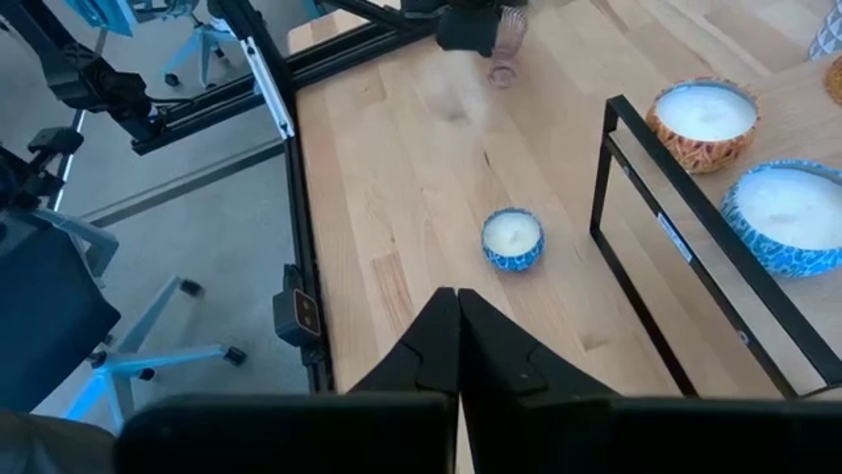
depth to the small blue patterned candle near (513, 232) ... 432mm.
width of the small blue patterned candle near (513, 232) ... 60mm.
